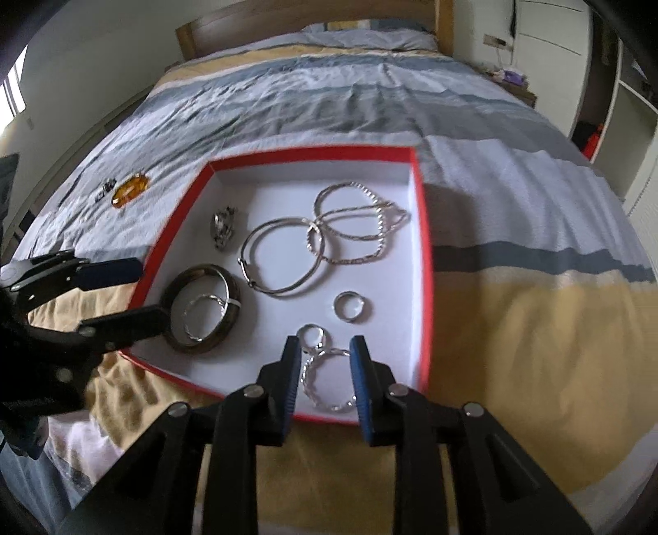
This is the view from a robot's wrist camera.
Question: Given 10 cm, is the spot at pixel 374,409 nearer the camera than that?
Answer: Yes

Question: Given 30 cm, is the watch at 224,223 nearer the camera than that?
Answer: Yes

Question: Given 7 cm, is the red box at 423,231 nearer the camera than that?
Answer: No

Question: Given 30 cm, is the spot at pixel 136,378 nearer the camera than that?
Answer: Yes

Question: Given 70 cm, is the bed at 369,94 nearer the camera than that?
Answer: Yes

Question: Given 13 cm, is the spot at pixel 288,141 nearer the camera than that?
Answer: No

